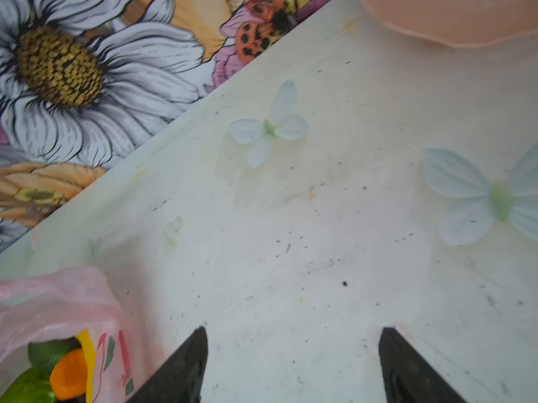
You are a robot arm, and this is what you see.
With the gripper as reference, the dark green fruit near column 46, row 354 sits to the left.
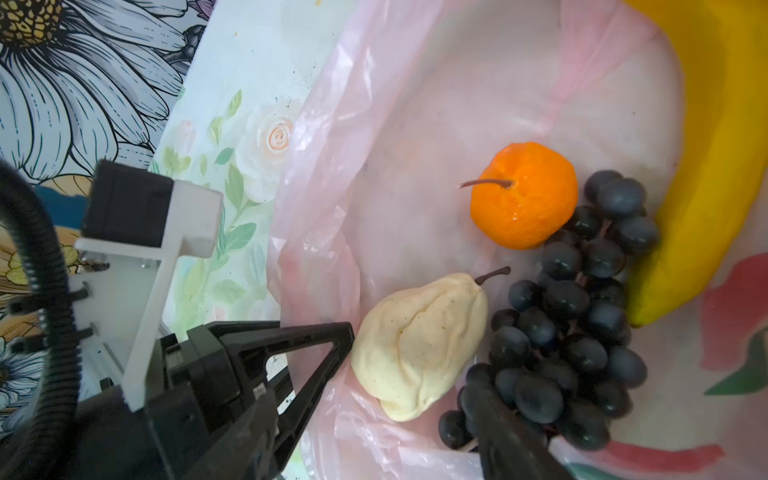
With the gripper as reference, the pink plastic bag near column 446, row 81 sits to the right.
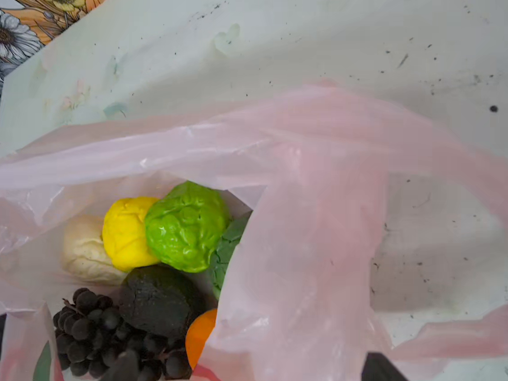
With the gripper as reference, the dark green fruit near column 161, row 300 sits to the left.
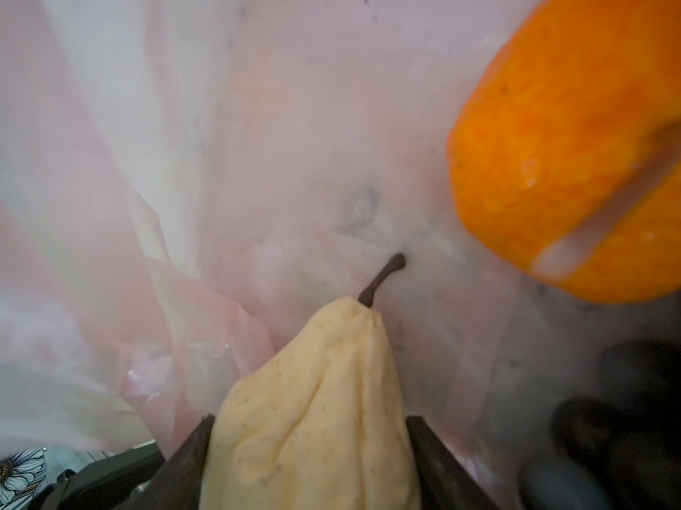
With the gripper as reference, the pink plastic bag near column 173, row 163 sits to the left.
